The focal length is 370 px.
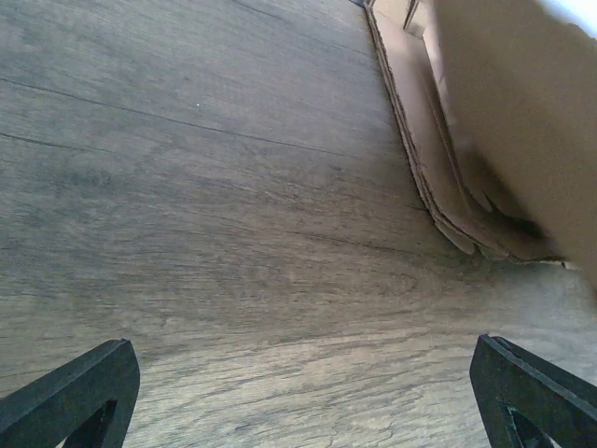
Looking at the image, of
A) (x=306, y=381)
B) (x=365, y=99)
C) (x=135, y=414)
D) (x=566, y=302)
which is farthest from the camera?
(x=566, y=302)

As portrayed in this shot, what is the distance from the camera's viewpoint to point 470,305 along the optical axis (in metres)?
0.31

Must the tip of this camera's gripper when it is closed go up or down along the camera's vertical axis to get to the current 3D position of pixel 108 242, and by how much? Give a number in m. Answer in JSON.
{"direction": "up", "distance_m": 0.027}

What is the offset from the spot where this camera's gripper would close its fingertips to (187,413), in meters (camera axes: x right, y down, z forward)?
(-0.053, 0.050, 0.070)

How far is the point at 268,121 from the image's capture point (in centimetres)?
26.5

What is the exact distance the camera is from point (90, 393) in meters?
0.07

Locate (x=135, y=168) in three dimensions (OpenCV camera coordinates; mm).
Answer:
(-90, -32, 197)

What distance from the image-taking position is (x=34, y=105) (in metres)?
0.18

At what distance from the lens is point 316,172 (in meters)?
0.27

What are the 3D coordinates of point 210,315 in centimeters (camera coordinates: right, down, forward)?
(-4.7, 4.6, 18.8)

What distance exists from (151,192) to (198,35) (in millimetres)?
136

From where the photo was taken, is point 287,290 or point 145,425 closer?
point 145,425

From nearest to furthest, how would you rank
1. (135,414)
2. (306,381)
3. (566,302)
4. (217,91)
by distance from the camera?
(135,414) → (306,381) → (217,91) → (566,302)

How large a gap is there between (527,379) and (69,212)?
0.19 m

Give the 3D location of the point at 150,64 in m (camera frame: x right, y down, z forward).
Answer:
(-0.096, -0.102, 0.229)

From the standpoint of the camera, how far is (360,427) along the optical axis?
209 mm

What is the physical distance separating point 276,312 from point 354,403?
7.1 centimetres

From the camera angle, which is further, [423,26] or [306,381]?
[423,26]

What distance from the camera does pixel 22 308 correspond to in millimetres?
147

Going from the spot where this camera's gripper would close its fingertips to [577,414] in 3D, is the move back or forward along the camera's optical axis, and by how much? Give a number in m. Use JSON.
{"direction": "back", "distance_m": 0.036}

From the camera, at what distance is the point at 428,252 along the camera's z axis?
30.7 cm

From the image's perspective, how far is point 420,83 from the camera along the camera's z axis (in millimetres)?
397

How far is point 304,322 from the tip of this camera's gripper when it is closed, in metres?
0.12

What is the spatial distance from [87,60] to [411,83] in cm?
30.5

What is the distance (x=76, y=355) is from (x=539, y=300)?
0.41 metres

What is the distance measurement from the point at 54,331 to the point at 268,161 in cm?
15.5

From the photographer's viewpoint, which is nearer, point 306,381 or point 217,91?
point 306,381
